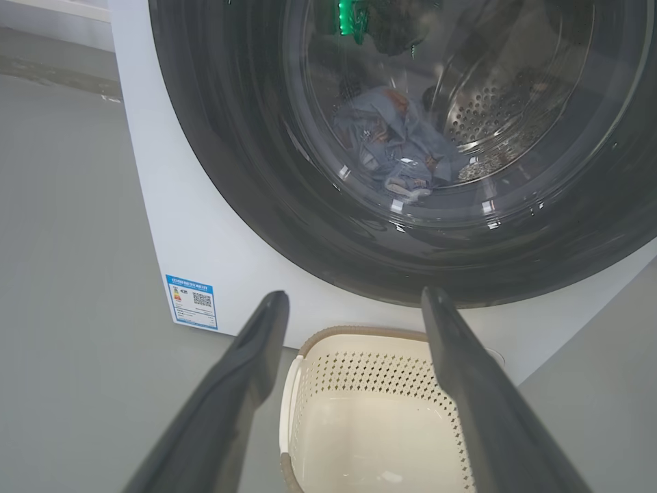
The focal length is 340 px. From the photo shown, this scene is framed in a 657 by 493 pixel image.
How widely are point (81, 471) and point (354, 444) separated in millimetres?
337

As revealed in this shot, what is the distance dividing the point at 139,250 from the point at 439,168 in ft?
1.87

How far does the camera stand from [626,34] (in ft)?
0.72

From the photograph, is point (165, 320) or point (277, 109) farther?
point (165, 320)

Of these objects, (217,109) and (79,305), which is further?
(79,305)

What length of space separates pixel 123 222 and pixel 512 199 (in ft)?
2.37

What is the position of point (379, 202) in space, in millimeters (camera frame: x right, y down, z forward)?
(57, -49, 367)

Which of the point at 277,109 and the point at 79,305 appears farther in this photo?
the point at 79,305

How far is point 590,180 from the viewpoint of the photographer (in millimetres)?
271

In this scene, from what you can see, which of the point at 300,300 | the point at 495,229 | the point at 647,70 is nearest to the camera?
the point at 647,70

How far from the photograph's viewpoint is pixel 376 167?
0.38 m

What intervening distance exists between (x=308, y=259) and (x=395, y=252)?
0.09m

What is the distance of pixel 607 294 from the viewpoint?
36.4 cm

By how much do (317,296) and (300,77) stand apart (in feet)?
0.87

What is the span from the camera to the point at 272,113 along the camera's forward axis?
0.30 m

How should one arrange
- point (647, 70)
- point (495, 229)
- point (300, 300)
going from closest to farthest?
point (647, 70) → point (495, 229) → point (300, 300)

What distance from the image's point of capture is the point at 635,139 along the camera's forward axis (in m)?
0.24

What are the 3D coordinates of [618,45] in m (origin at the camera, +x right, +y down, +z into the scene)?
(0.229, -0.160, 0.228)

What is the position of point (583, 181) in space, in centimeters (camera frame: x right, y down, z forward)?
(23.2, -5.9, 27.6)

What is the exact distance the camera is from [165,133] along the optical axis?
338 mm

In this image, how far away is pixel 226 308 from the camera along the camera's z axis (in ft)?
1.65

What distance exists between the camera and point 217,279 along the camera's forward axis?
46.3 centimetres

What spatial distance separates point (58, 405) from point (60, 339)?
0.11 m
